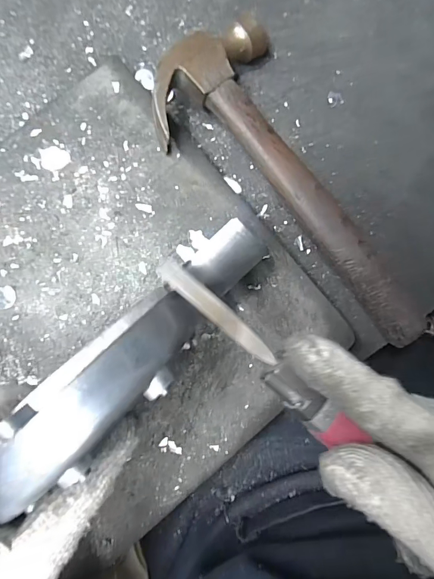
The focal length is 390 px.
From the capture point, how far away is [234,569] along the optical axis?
0.282 metres

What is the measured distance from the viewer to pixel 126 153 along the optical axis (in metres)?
0.301

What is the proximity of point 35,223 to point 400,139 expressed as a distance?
12.13 inches

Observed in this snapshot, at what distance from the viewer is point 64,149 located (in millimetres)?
305

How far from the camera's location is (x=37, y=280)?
0.307 metres

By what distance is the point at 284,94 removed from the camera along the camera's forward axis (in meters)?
0.321

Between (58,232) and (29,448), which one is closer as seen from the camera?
(29,448)

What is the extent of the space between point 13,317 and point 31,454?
0.182 meters

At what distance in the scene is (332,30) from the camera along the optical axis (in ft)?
1.042

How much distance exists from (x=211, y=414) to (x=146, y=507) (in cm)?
8.1

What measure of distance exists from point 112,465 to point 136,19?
34.8 centimetres

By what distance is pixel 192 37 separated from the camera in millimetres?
283

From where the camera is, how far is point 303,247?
0.322m

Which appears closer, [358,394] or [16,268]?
[358,394]

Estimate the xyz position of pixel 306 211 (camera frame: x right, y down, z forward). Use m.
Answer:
(0.070, -0.061, 0.287)

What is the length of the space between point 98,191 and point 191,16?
17.8cm

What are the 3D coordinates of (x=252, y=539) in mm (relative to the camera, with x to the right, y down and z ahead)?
(32, 207, 334)

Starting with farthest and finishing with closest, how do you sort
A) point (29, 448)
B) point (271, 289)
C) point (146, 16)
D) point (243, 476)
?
point (243, 476) → point (146, 16) → point (271, 289) → point (29, 448)

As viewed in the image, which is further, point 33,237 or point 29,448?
point 33,237

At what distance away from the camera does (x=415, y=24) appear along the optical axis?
1.024 ft

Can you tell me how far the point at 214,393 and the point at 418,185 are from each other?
9.62 inches

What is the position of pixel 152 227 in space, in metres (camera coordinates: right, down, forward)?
(-0.048, -0.049, 0.301)

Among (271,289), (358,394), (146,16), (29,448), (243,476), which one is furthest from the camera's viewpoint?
(243,476)
